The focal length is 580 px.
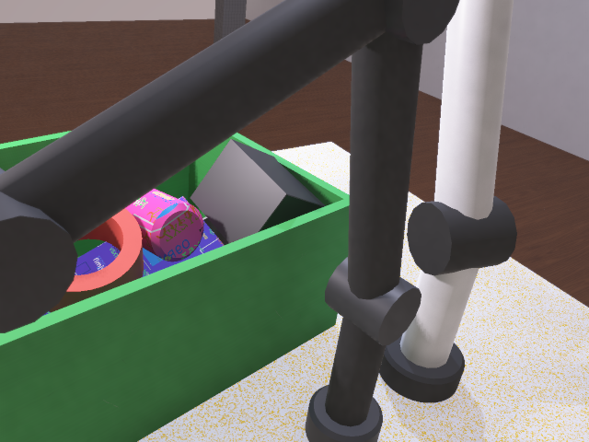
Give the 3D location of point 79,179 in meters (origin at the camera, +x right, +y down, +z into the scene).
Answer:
(-0.088, -0.017, 0.237)

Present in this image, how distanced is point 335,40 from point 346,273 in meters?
0.222

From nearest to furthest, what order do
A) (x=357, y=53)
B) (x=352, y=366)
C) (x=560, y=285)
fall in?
(x=357, y=53) → (x=352, y=366) → (x=560, y=285)

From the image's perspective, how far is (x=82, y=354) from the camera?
0.426 m

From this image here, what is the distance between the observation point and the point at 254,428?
0.546m

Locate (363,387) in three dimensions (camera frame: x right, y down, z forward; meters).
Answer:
(0.060, 0.143, 0.494)

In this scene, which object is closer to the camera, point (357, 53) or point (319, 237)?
point (357, 53)

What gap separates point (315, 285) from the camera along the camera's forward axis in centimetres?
61.5

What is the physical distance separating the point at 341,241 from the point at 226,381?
0.611 ft

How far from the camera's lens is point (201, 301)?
0.494m

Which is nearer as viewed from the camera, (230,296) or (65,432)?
(65,432)

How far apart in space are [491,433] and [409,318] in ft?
0.658

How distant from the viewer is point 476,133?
490mm

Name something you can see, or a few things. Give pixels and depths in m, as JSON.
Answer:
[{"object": "jar", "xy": [167, 226], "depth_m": 0.559}, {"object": "box", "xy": [250, 192], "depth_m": 0.581}]

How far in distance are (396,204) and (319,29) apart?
0.148 m

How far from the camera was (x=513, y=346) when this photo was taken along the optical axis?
0.692 meters

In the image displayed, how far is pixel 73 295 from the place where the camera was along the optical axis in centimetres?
50.6

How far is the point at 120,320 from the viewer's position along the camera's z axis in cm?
43.7
